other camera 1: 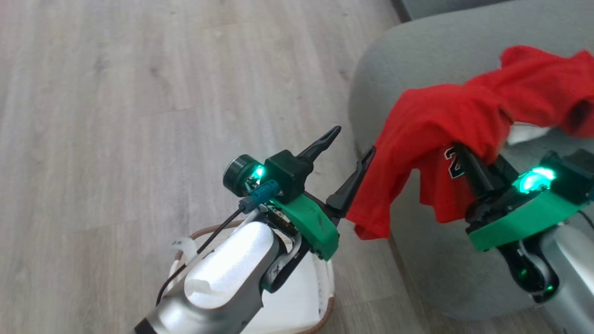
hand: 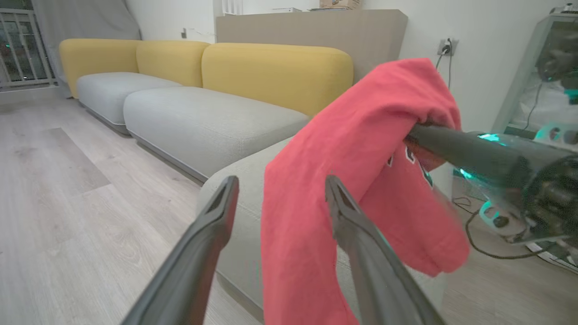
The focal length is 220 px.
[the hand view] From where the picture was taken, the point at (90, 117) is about 1.96 m away.
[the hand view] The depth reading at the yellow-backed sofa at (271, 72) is 1.35 m.
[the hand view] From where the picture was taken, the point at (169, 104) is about 1.16 m away.
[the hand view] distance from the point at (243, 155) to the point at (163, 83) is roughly 1.28 m
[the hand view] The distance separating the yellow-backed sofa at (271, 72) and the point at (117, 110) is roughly 1.10 m.
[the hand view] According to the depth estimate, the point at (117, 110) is 1.49 m from the camera.
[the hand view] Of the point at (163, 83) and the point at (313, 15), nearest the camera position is the point at (313, 15).
